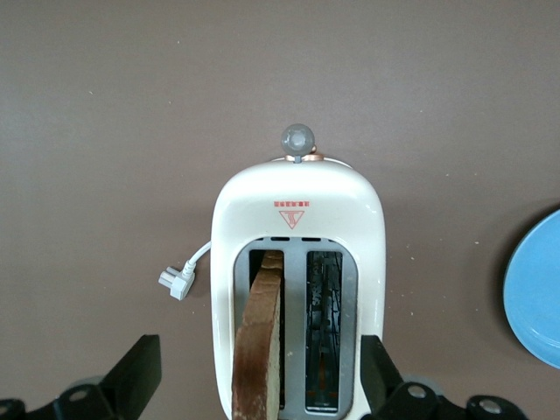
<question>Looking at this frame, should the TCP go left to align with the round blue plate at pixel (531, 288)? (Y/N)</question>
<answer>N</answer>
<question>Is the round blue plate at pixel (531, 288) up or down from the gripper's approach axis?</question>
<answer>down</answer>
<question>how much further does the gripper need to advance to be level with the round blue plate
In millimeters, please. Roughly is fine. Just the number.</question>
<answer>207</answer>
